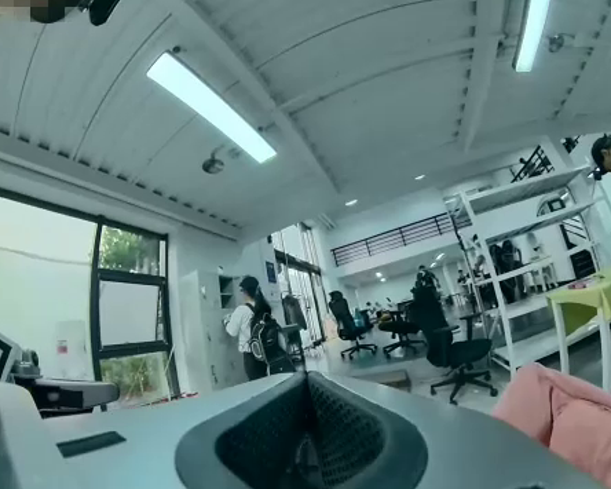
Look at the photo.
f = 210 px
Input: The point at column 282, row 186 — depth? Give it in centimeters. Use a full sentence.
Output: From the lens, the point at column 282, row 186 is about 289.7 centimeters away.
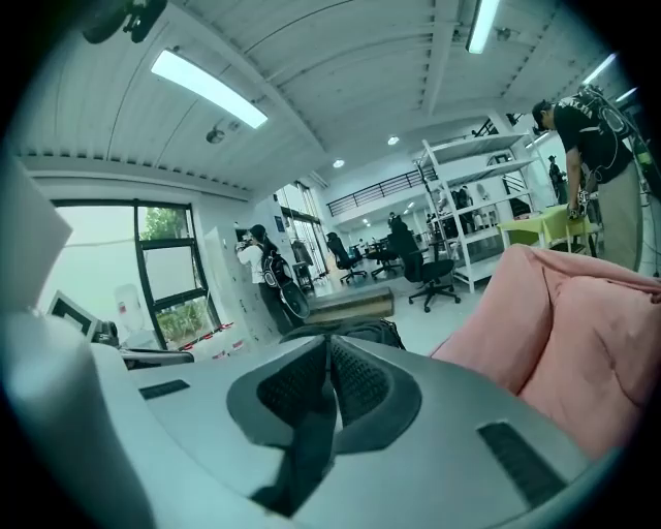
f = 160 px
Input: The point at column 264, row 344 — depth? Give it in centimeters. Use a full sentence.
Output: From the lens, the point at column 264, row 344 is about 204.8 centimeters away.
